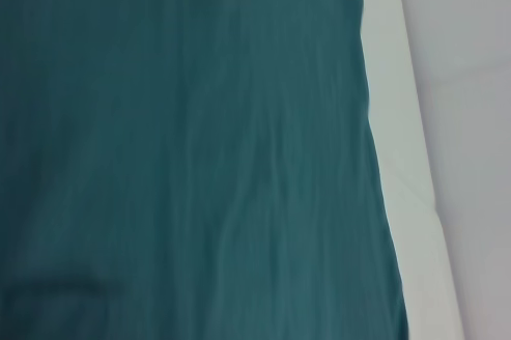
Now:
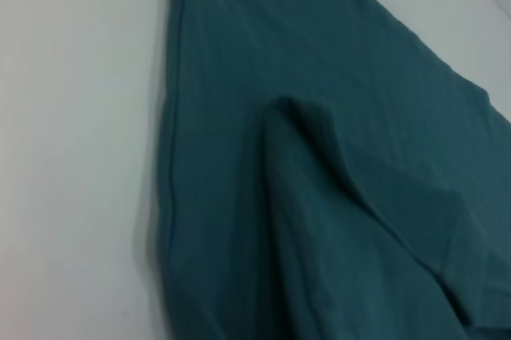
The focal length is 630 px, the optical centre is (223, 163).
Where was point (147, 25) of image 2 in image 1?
out of view
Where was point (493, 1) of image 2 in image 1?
out of view
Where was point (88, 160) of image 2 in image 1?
out of view
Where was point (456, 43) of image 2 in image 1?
out of view
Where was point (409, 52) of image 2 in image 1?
out of view
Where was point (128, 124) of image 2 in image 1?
out of view
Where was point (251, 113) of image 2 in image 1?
out of view
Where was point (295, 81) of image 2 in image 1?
out of view
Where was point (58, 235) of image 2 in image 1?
out of view
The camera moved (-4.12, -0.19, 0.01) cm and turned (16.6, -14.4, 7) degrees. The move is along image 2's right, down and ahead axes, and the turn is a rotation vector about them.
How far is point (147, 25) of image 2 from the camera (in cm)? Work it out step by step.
Same point in image 1: out of view, so can't triangulate
Estimated depth ≈ 28.2 cm
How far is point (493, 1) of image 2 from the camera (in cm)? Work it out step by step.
Same point in image 1: out of view, so can't triangulate
Estimated depth ≈ 101.6 cm
